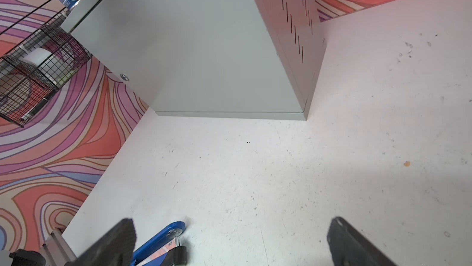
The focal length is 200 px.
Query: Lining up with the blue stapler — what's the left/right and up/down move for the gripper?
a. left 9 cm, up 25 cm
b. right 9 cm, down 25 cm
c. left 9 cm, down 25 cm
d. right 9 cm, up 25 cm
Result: c. left 9 cm, down 25 cm
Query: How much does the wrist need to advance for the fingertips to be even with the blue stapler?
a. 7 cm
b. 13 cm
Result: b. 13 cm
